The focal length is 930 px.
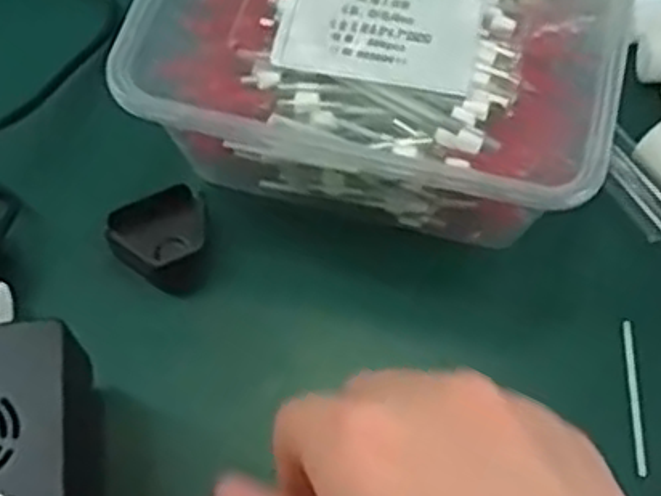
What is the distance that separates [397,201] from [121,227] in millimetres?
104

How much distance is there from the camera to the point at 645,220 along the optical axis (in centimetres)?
36.5

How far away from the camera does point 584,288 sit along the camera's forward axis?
0.354m

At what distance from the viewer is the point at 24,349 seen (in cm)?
28.6

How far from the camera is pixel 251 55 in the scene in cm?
34.0

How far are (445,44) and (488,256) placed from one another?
3.25 inches

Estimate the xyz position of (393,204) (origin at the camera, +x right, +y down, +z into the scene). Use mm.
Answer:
(24, -16, 349)

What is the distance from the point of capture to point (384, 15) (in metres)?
0.340

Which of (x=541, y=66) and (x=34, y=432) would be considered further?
(x=541, y=66)

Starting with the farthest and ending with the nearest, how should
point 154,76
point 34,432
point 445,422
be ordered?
point 154,76 > point 34,432 > point 445,422

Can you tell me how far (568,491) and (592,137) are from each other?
0.538ft

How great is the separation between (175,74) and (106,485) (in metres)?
0.145

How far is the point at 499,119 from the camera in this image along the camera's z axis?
33.3cm

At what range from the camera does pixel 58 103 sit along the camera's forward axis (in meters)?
0.387

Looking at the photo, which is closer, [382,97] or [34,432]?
[34,432]

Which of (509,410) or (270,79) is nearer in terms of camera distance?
(509,410)

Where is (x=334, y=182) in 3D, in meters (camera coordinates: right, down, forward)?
(0.002, -0.024, 0.352)

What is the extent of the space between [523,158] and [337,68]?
7.2cm

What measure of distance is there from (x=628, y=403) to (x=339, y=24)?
0.560 feet

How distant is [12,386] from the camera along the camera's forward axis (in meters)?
0.282

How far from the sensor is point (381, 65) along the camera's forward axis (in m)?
0.333

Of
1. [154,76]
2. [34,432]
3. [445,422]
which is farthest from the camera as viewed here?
[154,76]

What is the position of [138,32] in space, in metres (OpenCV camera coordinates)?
(-0.067, -0.075, 0.342)
